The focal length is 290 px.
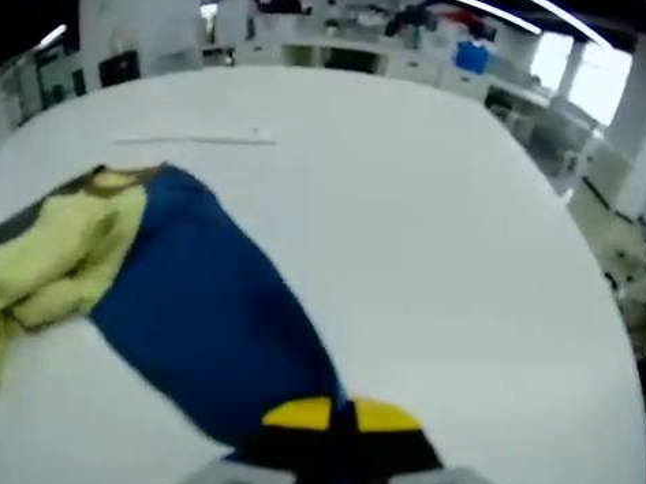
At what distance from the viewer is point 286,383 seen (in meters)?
0.126

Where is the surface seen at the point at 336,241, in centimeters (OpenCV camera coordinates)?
(1.1, 0.0, 23.3)

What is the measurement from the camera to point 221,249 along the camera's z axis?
195 mm

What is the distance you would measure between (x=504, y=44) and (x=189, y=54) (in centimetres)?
583.4

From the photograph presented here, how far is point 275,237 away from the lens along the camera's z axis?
0.231 m

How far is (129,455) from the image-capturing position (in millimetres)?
99

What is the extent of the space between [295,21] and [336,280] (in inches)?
98.64

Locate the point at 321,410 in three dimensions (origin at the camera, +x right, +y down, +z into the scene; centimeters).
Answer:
(-0.1, 6.0, 8.9)

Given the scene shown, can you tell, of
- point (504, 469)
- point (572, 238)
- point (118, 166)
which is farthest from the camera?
point (118, 166)

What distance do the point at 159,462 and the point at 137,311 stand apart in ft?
0.324

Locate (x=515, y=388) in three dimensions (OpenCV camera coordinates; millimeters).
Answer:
(129, 97, 142)

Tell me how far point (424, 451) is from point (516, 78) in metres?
5.374

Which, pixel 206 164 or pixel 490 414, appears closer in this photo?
pixel 490 414

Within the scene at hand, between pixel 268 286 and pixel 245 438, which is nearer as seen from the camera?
pixel 245 438

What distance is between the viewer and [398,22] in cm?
426.3

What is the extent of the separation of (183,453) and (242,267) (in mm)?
122

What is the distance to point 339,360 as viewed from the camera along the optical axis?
159 millimetres

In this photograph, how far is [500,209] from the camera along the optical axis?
0.959 ft

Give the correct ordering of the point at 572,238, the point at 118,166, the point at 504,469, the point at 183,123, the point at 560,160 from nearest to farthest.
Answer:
the point at 504,469 → the point at 572,238 → the point at 118,166 → the point at 183,123 → the point at 560,160

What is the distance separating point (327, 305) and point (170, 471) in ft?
0.477

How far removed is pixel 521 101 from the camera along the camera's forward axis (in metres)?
2.210

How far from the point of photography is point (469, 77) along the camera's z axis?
5.620 ft

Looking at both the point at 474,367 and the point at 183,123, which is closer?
the point at 474,367
